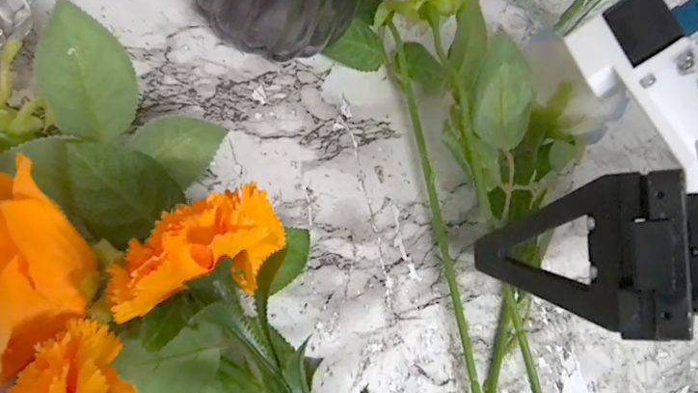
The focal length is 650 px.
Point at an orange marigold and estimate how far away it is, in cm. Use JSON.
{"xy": [228, 224], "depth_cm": 23.9}
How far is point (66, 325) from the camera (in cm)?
23.4
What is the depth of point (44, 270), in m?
0.232
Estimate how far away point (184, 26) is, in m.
0.358
